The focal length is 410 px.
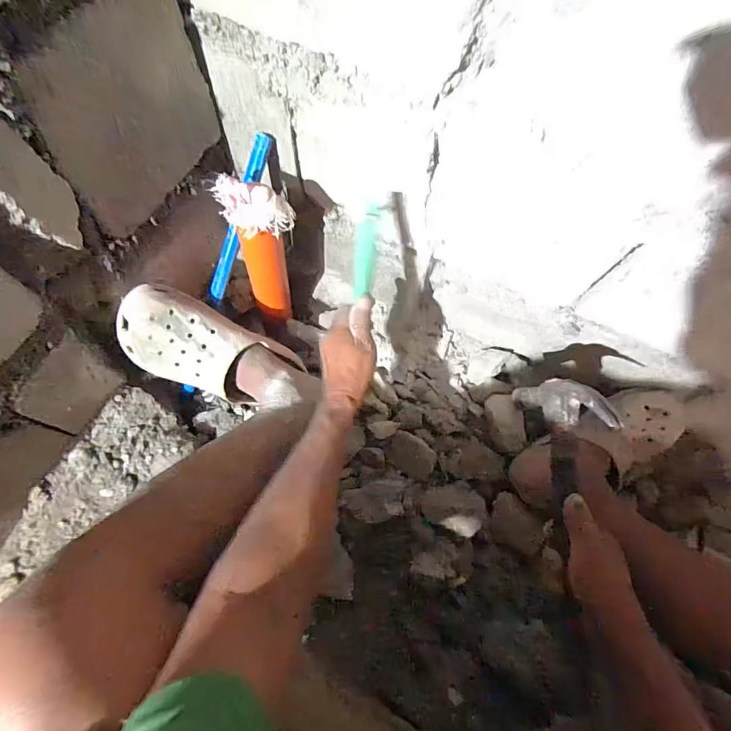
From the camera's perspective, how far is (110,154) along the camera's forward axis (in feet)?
1.358

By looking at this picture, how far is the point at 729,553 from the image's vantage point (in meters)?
0.638

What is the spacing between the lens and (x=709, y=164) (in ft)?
1.084

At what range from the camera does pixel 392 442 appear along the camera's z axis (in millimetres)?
648

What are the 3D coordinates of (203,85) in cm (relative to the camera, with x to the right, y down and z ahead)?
(-19.1, -33.1, 48.2)

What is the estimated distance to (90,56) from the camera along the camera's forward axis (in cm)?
35.5

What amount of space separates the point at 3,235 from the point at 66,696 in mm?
371

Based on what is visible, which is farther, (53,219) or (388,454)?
(388,454)

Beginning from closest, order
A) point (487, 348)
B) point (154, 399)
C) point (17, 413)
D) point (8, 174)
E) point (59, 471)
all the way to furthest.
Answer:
point (8, 174), point (17, 413), point (59, 471), point (154, 399), point (487, 348)

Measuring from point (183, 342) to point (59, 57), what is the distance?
11.93 inches

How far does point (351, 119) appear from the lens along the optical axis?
44.6 cm

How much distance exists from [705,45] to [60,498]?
765 mm

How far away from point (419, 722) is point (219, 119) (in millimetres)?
817

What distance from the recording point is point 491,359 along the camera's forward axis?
0.676m

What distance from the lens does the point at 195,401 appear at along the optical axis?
0.646m

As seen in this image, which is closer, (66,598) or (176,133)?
(66,598)

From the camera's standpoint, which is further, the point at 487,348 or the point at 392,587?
the point at 487,348

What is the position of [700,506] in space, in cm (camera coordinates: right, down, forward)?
(54.4, 22.8, 66.1)

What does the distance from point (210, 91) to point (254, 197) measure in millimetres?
157

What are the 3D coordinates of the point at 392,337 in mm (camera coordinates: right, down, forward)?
(47, -48, 700)

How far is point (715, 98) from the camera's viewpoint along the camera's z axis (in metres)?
0.291

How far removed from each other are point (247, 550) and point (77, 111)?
413 mm

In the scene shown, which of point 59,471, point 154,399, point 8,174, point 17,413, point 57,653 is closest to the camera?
point 57,653
